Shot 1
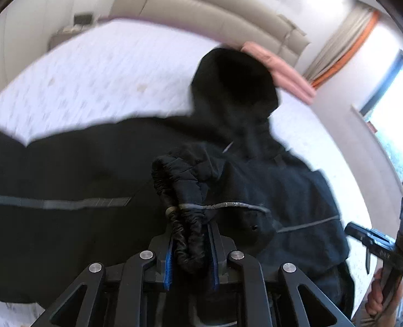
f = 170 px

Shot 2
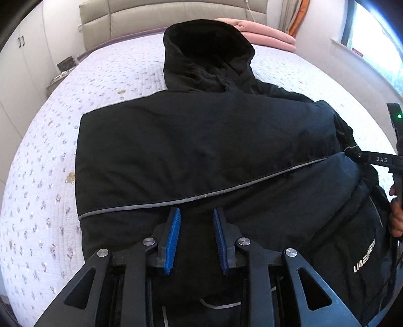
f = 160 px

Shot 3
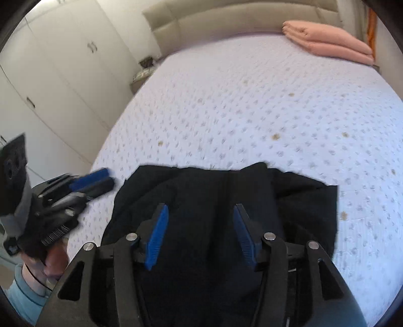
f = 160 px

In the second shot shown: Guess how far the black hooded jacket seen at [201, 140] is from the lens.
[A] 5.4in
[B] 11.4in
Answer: [A]
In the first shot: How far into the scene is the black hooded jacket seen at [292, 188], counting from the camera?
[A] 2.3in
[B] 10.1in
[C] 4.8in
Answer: [B]
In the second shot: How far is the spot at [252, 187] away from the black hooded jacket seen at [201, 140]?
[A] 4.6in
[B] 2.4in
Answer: [B]
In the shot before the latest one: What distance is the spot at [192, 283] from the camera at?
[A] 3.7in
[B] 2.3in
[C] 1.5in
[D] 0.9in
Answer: [A]
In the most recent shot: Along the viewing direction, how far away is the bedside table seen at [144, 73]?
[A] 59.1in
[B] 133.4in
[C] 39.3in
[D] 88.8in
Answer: [A]
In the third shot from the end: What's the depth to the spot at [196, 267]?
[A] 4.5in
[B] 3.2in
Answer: [B]
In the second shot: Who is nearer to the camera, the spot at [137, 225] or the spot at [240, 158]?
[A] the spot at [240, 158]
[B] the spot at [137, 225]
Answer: [B]
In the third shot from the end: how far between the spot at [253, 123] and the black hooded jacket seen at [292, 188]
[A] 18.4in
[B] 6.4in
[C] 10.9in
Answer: [B]
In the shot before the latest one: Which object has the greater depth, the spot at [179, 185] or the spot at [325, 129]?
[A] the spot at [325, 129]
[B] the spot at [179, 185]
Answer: [A]
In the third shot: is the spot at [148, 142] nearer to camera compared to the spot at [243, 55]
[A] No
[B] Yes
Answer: [B]
